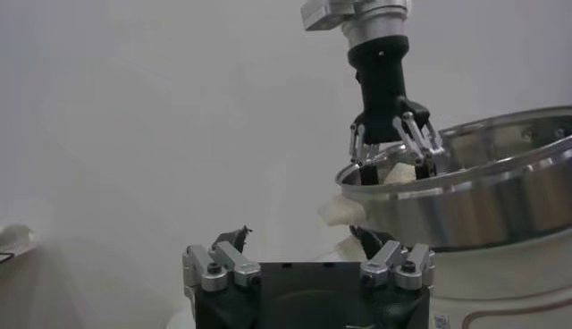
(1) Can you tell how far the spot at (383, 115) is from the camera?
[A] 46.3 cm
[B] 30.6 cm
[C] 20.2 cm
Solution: B
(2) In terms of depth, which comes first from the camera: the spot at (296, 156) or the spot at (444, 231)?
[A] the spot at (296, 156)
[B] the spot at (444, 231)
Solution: B
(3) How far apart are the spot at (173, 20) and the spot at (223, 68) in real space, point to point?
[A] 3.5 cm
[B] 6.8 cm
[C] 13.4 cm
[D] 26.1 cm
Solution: C
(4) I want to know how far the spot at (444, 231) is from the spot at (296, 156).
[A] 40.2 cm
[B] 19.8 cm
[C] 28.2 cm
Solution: A
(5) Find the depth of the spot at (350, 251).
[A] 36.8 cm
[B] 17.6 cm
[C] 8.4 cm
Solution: A
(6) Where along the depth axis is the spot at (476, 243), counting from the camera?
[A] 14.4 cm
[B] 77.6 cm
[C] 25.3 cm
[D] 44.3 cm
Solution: C
